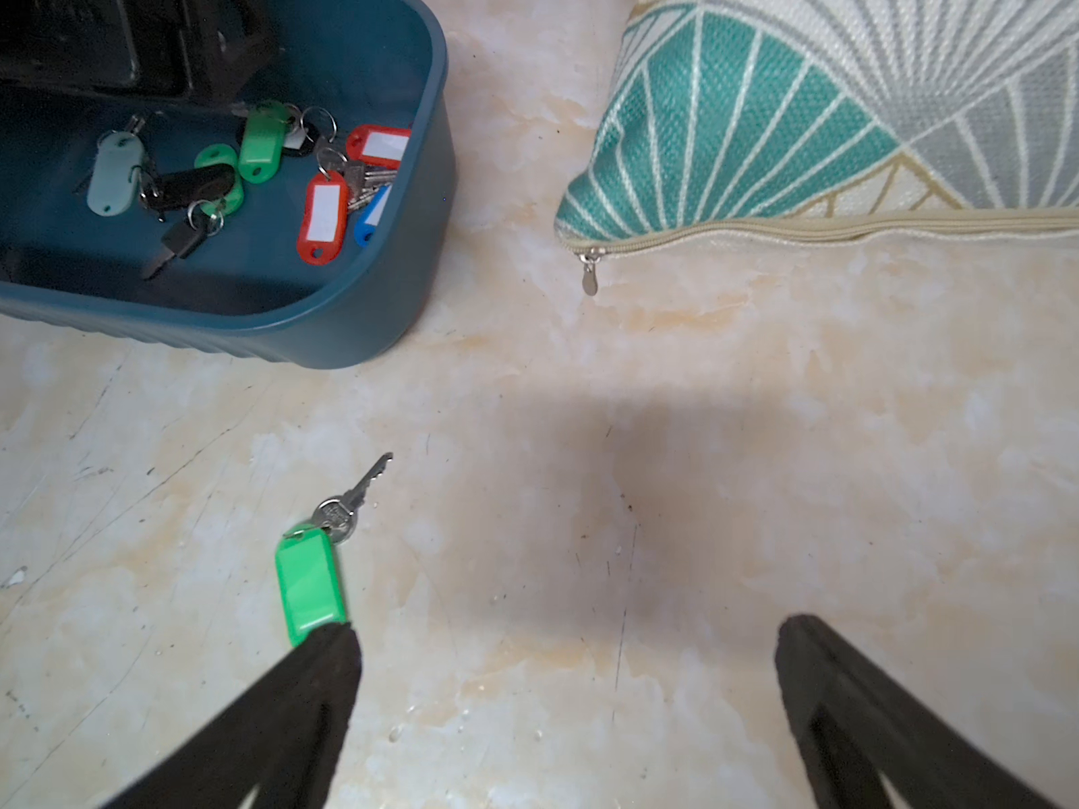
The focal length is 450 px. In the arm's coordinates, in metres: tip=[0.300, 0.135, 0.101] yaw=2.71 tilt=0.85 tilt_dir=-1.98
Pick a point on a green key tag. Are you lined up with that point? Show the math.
Green key tag: at (269, 116)
Going straight down, the gripper lands at: (570, 626)
Error right in the image ≈ -0.172 m
Error up in the image ≈ 0.244 m
Image right, in the arm's axes = (cos(yaw), sin(yaw)) = (cos(2.71), sin(2.71)) = (-0.908, 0.418)
Image up, in the arm's axes = (-sin(yaw), cos(yaw)) = (-0.418, -0.908)
Move = error right * image right + error up * image up = -0.172 * (-0.908, 0.418) + 0.244 * (-0.418, -0.908) = (0.054, -0.293) m
Goal = tip + move = (0.300, 0.135) + (0.054, -0.293) = (0.354, -0.158) m
Distance to move = sqrt(0.054^2 + (-0.293)^2) = 0.298 m
Lined up (within 0.02 m)? 0.298 >= 0.02, so no
